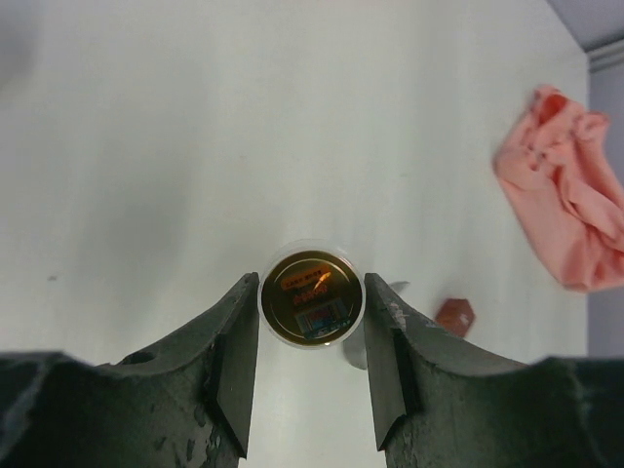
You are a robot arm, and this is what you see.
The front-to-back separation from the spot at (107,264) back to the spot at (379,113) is 5.5 inches.
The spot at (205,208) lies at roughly 9.2 inches from the camera.
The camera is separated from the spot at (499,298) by 17.9 inches.
